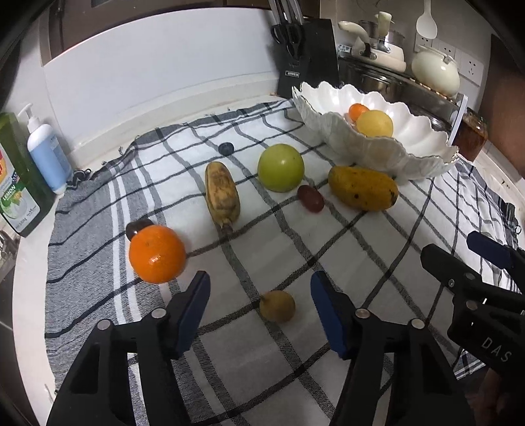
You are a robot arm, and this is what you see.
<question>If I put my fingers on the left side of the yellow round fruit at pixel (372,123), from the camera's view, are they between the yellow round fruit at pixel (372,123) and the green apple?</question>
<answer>yes</answer>
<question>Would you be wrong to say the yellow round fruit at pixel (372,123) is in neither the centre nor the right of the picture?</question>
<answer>yes</answer>
